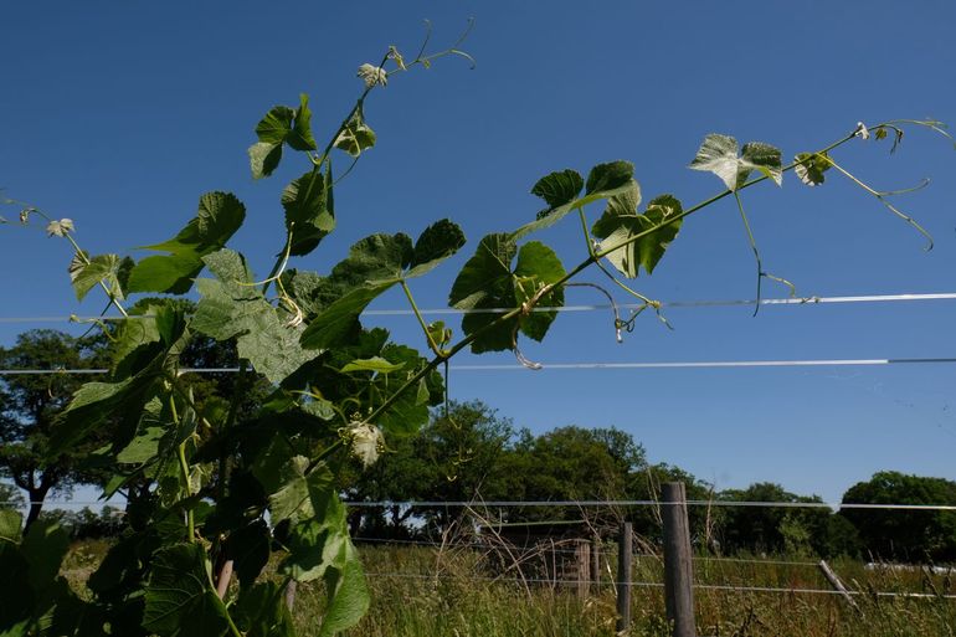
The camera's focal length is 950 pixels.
From where the picture was taken, the vine stem at x=566, y=280 is about 84.0 centimetres away.
